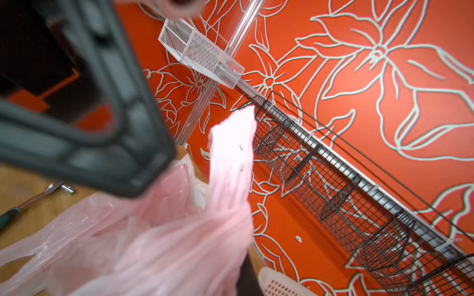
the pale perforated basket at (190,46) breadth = 9 centimeters.
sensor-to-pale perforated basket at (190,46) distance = 42 centimeters.
